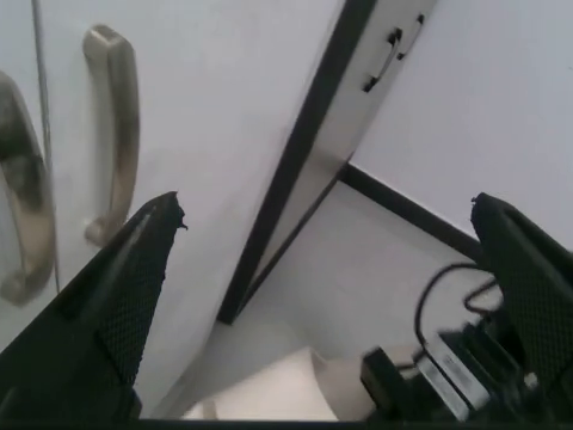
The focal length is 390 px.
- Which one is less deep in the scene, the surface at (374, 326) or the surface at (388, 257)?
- the surface at (374, 326)
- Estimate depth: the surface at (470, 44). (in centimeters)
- Roughly 94.6 cm from the viewpoint.
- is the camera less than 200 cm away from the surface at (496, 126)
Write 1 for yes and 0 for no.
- 1
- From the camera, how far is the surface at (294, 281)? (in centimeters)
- I'd say 101.3 cm.
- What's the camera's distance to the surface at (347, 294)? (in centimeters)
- Roughly 102.2 cm from the viewpoint.
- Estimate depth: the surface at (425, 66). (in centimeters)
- I'd estimate 98.3 cm.
